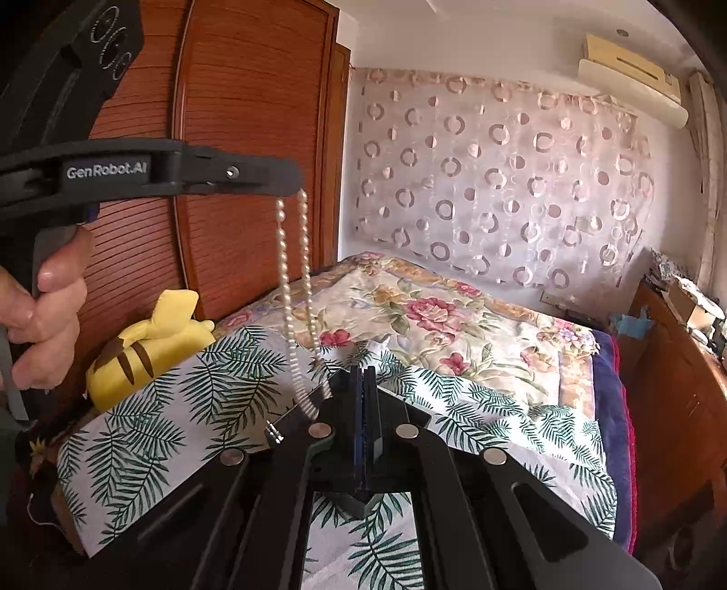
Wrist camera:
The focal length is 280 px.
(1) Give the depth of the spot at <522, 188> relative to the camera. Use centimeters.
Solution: 152.3 centimeters
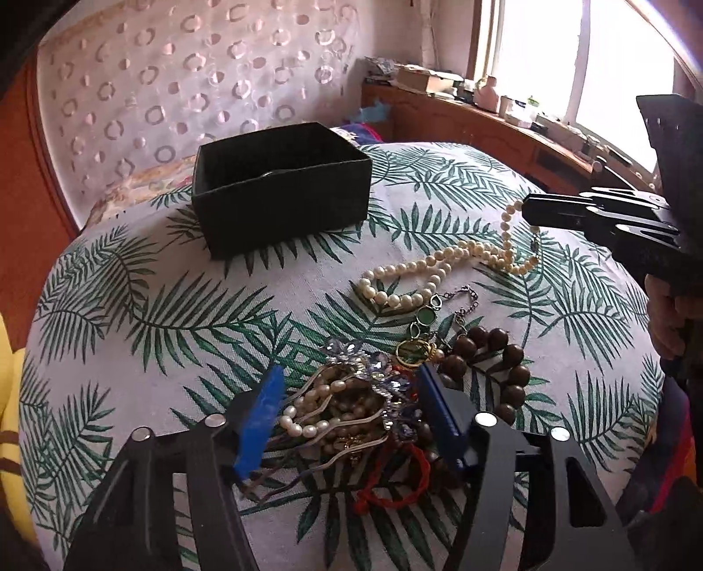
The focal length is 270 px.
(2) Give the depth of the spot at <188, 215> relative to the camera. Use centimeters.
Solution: 22.2 centimeters
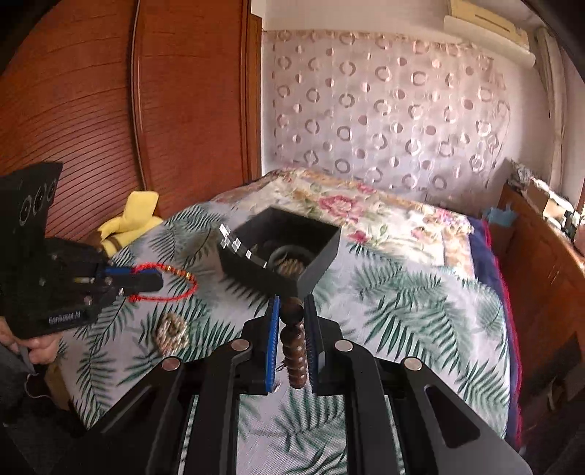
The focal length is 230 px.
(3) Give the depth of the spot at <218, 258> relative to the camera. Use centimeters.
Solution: 34.8 centimeters
